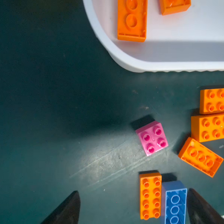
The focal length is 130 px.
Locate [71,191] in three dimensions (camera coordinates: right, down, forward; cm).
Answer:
(-5.3, 10.3, 17.8)

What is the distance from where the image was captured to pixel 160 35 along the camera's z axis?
0.15m

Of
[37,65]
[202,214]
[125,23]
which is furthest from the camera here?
[37,65]

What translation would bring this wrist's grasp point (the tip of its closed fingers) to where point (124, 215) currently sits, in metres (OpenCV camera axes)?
(0.005, 0.092, 0.094)

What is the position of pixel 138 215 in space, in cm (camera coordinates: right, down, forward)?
(4.2, 15.3, 18.3)

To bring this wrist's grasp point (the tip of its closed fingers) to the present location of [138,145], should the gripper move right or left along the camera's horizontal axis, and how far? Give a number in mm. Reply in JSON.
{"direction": "right", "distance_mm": 24}

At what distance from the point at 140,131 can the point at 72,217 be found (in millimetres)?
101

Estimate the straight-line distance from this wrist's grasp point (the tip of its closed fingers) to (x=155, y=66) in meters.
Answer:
0.09

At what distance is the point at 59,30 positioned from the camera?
6.22 inches

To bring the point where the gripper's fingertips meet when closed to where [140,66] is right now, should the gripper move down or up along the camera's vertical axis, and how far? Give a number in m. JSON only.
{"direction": "up", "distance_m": 0.089}

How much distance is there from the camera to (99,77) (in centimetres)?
16.2

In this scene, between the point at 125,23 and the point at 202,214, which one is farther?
the point at 125,23

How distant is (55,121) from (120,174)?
4.30 inches

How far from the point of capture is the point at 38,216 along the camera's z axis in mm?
182

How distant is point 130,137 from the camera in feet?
0.56

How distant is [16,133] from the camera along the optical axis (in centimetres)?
17.1

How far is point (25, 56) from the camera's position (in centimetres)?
16.2

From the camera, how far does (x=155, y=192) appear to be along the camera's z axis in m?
0.16

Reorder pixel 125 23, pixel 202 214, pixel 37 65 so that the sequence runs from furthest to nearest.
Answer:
pixel 37 65
pixel 125 23
pixel 202 214

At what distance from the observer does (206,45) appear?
0.507ft

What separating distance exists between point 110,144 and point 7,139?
0.12 m

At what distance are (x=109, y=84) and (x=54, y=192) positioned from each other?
15.4 cm

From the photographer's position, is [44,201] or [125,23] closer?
[125,23]

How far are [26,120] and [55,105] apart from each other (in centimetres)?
3.7

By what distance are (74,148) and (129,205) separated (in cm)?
11.5

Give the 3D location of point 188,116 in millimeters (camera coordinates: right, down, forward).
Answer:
(112, 7, 166)
